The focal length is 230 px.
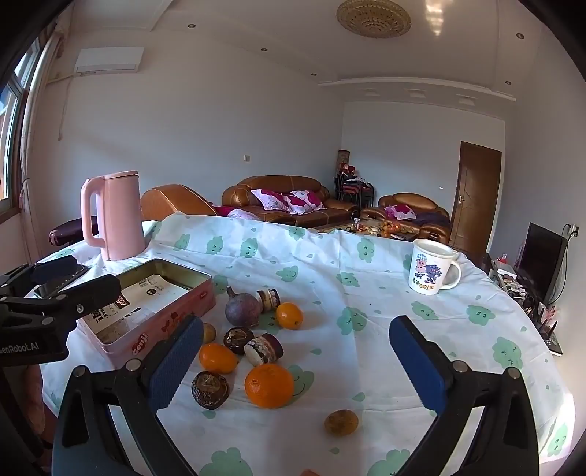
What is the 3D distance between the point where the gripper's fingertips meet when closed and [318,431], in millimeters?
129

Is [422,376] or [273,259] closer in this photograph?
[422,376]

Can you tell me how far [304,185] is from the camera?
357.6 centimetres

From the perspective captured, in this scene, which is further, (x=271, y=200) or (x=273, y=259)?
(x=271, y=200)

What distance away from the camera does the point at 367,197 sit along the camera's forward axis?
4209 millimetres

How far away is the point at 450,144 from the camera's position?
313.2cm

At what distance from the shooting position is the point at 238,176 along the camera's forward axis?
2.93 meters

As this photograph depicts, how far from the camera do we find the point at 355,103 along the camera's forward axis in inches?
161.22

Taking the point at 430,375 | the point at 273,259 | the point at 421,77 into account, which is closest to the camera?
the point at 430,375

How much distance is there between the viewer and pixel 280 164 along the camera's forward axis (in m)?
3.46

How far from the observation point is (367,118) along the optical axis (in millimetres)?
4034

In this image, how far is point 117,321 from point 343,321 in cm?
34.2

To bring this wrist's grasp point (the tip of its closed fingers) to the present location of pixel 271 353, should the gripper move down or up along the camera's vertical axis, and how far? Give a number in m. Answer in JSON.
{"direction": "down", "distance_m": 0.071}

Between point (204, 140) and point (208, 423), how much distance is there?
2.90 metres

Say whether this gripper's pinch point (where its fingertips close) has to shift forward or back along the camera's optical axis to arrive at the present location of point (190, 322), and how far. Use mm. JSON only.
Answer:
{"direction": "back", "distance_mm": 36}

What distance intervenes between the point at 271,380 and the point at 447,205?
4.47 metres

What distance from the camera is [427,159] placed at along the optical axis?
3500 mm

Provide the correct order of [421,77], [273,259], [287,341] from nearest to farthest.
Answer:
[287,341] < [273,259] < [421,77]

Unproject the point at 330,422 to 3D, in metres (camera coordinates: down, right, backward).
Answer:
(0.148, 0.030, -0.153)

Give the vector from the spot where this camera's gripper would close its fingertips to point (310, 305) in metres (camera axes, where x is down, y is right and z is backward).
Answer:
(0.049, 0.022, -0.229)

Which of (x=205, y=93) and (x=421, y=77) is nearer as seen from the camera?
(x=205, y=93)

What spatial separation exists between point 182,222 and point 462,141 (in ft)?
15.19

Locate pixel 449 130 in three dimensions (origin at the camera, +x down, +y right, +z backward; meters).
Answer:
(-2.317, 2.925, -3.055)

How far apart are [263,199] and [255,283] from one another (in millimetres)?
2392

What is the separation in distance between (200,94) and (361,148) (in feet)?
11.28

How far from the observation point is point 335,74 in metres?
2.99

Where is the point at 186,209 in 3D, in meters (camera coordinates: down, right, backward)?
(-0.279, -0.705, -1.312)
